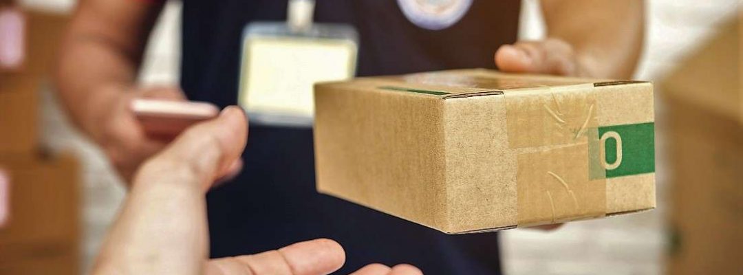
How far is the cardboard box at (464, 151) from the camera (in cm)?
48.9
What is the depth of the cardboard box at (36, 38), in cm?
198.7
